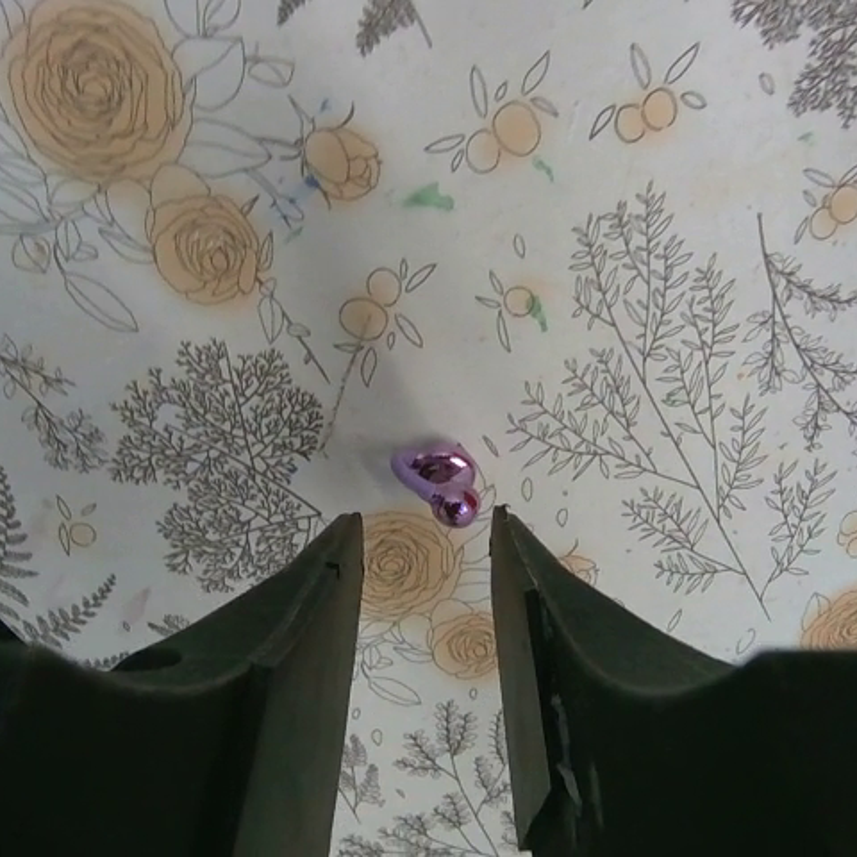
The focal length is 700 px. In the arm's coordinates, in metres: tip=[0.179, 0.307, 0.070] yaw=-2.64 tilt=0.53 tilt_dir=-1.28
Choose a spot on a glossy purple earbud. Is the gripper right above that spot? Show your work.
Glossy purple earbud: at (438, 472)
Spot straight below the gripper: (405, 436)
Error right in the image ≈ 0.008 m
Error up in the image ≈ -0.008 m
Image right, in the arm's axes = (cos(yaw), sin(yaw)) = (cos(-2.64), sin(-2.64)) = (-0.877, -0.481)
Image up, in the arm's axes = (-sin(yaw), cos(yaw)) = (0.481, -0.877)
Move = error right × image right + error up × image up = 0.008 × (-0.877, -0.481) + (-0.008) × (0.481, -0.877) = (-0.011, 0.003) m
New position = tip + move = (0.179, 0.307) + (-0.011, 0.003) = (0.168, 0.310) m
Distance to move = √((-0.011)² + 0.003²) = 0.011 m
Lined up (within 0.02 m)? 0.011 < 0.02, so yes
